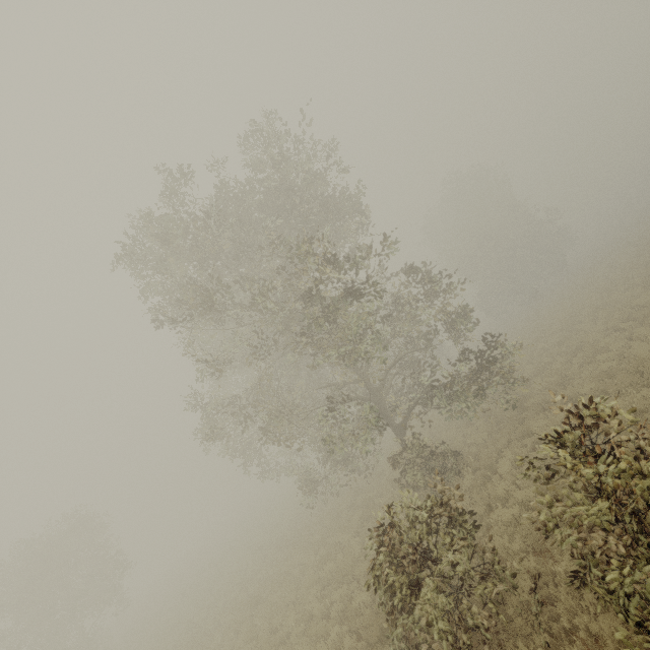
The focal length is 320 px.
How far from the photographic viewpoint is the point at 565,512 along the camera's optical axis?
15.0 feet

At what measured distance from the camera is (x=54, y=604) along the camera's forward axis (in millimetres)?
22672

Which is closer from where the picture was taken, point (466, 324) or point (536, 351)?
point (466, 324)

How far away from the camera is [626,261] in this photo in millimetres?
23578

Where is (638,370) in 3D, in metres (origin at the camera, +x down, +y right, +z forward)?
(1.43, 9.93, 10.30)

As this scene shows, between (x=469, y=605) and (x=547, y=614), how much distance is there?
2.00 meters

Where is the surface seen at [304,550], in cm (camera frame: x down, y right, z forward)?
(1162, -107, 1672)

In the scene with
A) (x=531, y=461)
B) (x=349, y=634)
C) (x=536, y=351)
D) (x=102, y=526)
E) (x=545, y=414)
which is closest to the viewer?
(x=531, y=461)

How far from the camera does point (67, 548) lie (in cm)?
2539

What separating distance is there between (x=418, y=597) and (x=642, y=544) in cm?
332

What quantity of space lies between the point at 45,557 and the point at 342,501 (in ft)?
75.7

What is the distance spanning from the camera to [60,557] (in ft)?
87.1

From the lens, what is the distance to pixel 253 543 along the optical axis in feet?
88.6

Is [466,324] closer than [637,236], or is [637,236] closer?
[466,324]

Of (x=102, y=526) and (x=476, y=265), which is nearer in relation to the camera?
(x=102, y=526)

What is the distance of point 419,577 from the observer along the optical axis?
589 cm

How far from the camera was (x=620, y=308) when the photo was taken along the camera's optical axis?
16578mm

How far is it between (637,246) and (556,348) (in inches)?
661

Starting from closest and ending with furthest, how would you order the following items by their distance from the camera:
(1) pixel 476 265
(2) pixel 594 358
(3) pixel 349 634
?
1. (3) pixel 349 634
2. (2) pixel 594 358
3. (1) pixel 476 265
